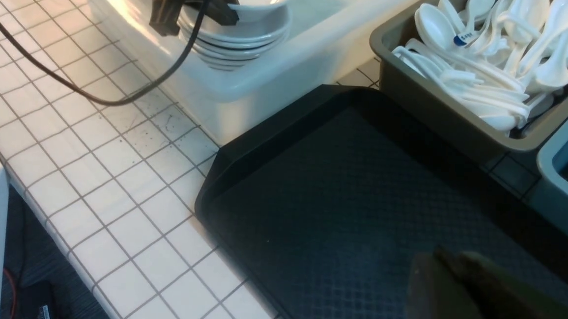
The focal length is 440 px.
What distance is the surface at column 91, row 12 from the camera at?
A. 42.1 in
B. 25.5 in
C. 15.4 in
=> B.
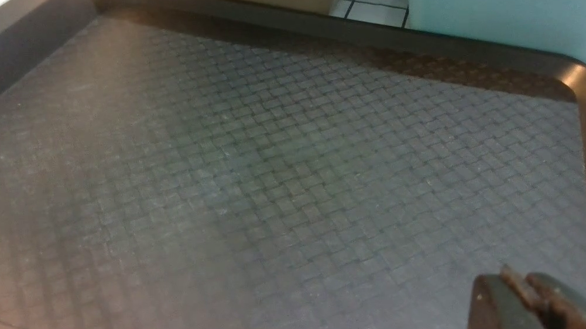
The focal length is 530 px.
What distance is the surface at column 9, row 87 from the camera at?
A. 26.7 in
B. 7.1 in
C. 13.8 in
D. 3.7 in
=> C.
